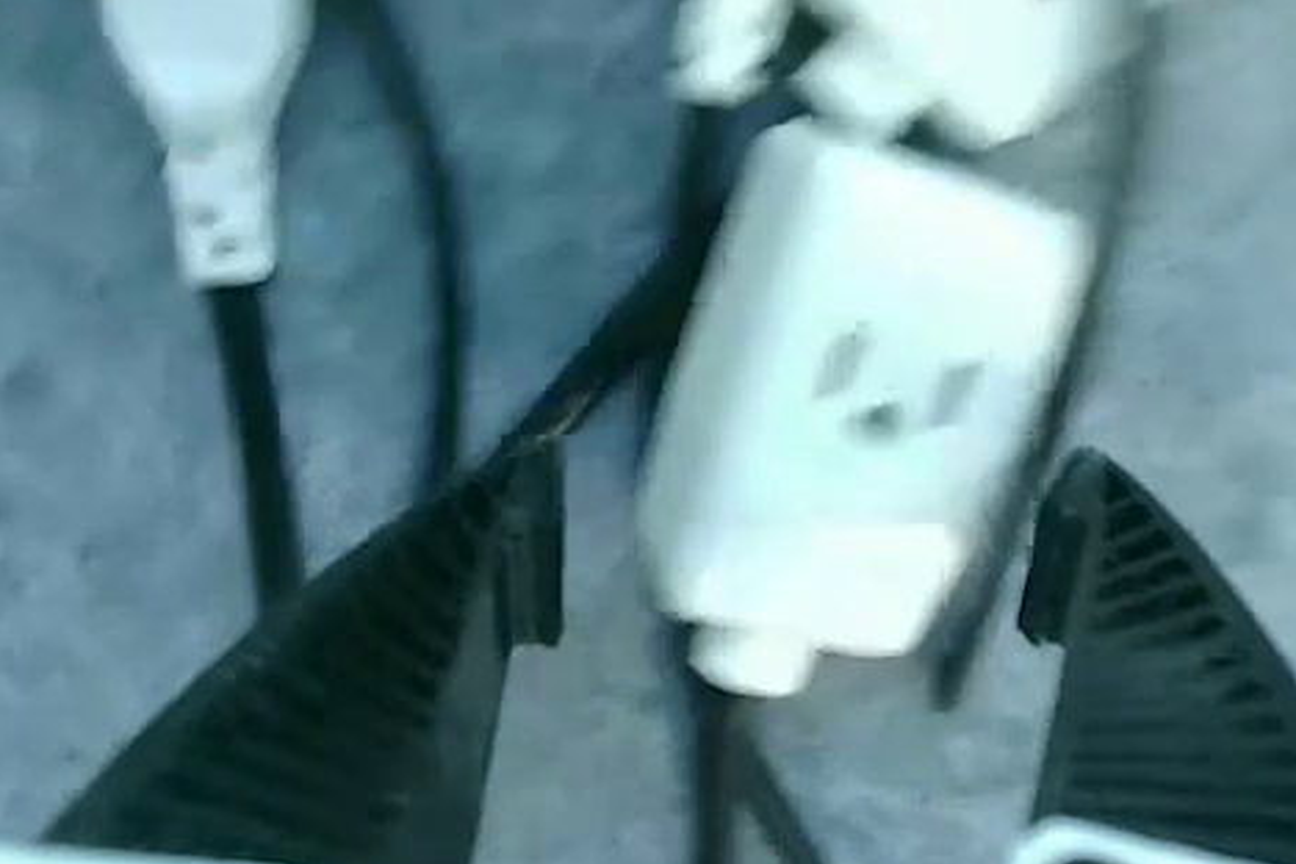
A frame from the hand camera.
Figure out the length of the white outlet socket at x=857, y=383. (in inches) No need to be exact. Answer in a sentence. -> Measured end to end, the white outlet socket at x=857, y=383 is approximately 2 in.
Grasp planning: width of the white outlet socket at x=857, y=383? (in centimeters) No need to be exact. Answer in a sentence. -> From the image, the width of the white outlet socket at x=857, y=383 is estimated at 3 cm.
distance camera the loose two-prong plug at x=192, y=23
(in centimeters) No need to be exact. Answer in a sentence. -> Seen from the camera, the loose two-prong plug at x=192, y=23 lies at a depth of 12 cm.
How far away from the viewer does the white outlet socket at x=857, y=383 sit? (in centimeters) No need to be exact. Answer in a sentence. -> Measured from the camera, the white outlet socket at x=857, y=383 is 11 cm away.
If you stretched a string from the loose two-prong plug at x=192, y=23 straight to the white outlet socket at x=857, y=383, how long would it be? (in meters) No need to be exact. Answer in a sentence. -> The 3D distance between the loose two-prong plug at x=192, y=23 and the white outlet socket at x=857, y=383 comes to 0.07 m.
